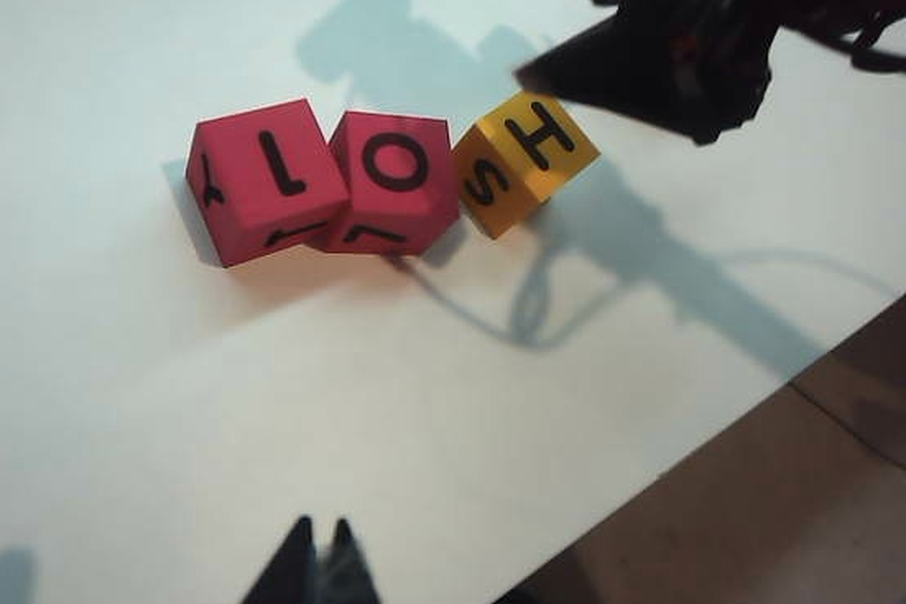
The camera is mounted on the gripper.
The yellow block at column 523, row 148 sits 26.1 cm from the gripper's fingertips.
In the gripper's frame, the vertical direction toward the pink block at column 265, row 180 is down.
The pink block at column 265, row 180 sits 21.5 cm from the gripper's fingertips.
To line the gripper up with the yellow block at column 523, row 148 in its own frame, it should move 6.5 cm right and 4.3 cm down.
